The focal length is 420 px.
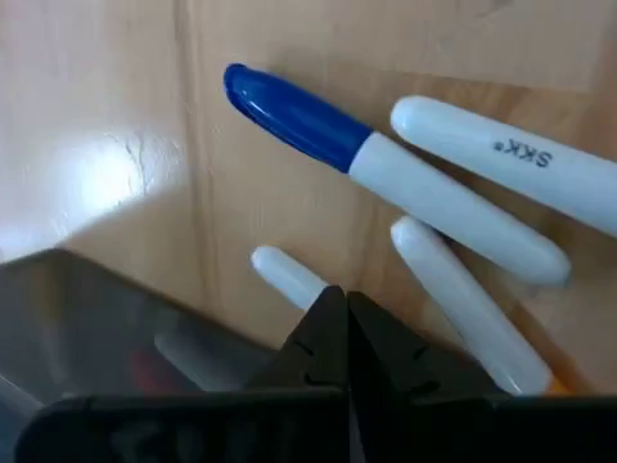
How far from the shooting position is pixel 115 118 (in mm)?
141

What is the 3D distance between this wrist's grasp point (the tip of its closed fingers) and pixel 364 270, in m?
0.014

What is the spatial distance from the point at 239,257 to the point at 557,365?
9.6cm

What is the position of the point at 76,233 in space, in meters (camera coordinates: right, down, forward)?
(-0.101, 0.001, 0.181)

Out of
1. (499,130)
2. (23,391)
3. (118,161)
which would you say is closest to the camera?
(499,130)

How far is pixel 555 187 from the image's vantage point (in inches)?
3.09

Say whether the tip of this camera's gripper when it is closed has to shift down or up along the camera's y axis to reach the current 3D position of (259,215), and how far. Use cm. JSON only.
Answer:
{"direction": "up", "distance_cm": 2.5}

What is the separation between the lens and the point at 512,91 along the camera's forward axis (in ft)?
0.275

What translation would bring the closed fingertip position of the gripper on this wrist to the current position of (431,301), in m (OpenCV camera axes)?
(0.022, -0.001, 0.003)

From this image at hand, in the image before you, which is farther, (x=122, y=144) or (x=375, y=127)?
(x=122, y=144)

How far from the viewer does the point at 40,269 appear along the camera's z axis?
17.6cm

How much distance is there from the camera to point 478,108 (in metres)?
0.088

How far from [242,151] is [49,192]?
0.108 metres

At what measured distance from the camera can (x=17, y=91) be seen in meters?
0.160

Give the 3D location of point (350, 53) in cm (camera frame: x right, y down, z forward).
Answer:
(1.0, -4.1, 9.6)

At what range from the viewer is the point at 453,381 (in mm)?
62

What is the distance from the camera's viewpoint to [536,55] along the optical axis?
0.261 feet

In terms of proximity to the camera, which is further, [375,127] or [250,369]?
[250,369]

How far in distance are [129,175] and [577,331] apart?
14.5 cm

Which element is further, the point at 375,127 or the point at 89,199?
the point at 89,199

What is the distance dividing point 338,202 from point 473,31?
51 mm

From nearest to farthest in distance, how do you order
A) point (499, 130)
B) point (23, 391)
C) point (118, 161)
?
point (499, 130) → point (23, 391) → point (118, 161)

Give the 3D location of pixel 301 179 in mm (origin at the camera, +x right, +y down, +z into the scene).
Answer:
(-2, -14, 116)

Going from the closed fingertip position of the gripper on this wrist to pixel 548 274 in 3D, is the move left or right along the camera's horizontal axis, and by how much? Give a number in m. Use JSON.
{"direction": "right", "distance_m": 0.039}

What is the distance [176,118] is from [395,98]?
69mm

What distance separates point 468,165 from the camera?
0.087m

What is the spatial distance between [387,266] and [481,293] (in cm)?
2.6
